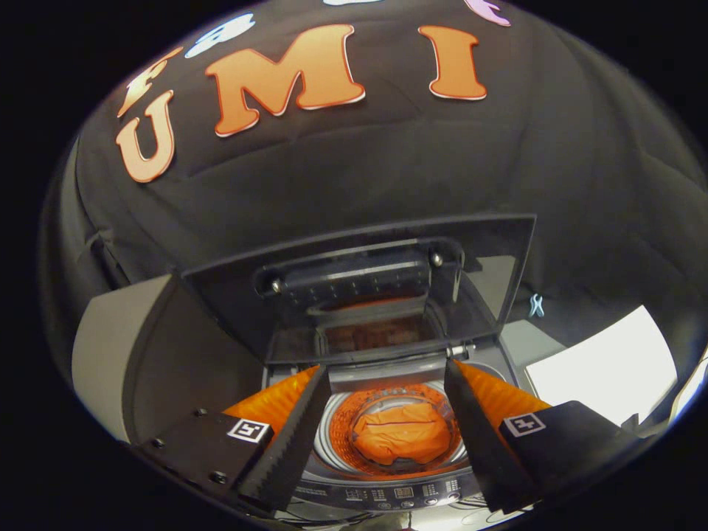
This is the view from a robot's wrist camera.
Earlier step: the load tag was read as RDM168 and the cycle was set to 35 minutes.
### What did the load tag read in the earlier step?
The load tag read RDM168.

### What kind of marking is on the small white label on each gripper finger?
Each label has a black and white square pattern, like a printed tracking marker.

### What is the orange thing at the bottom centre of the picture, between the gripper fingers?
A bundle of orange fabric

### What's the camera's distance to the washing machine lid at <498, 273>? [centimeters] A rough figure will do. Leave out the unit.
24

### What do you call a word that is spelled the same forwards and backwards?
A palindrome

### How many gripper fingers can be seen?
Two gripper fingers can be seen.

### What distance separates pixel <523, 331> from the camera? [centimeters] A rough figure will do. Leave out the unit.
97

